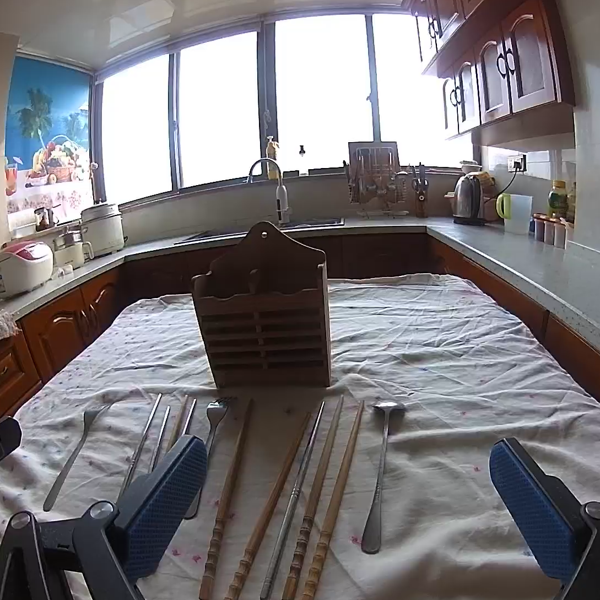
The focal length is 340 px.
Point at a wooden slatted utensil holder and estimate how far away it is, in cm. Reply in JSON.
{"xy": [261, 298], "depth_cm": 34.4}
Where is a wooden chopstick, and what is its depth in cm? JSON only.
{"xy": [325, 535], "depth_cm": 20.7}
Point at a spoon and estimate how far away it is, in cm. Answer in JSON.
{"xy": [371, 540], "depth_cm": 20.4}
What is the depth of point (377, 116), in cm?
175.1
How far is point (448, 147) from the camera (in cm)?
181.5
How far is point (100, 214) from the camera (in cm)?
143.1
